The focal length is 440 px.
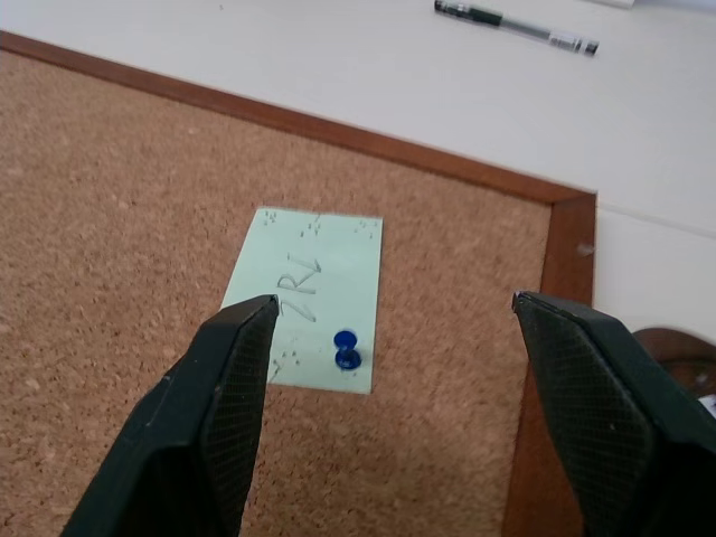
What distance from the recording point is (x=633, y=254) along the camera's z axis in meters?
0.190

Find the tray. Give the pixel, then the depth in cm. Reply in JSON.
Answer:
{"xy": [674, 350], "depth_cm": 14.3}

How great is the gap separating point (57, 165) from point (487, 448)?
201mm

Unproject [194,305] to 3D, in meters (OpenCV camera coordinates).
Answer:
(-0.051, 0.011, 0.143)

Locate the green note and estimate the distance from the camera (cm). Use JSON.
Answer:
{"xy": [308, 293], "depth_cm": 14.9}

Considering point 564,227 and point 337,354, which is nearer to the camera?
point 337,354

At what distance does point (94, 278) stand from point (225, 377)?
10.6cm

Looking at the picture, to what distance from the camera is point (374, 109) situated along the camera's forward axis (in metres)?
0.258

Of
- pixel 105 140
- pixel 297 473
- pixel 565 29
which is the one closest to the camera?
pixel 297 473

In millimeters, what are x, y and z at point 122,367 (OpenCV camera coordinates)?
(-66, 28, 126)

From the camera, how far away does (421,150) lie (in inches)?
8.30

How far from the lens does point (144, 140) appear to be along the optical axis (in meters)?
0.204

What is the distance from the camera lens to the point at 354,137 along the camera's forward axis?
0.215 m

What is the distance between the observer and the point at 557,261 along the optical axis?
166mm

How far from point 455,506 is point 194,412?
77 mm

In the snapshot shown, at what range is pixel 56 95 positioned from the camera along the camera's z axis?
0.226 metres

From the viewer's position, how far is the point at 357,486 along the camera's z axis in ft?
0.358

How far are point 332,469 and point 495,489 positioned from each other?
4.1 centimetres

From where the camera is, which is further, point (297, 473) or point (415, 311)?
point (415, 311)
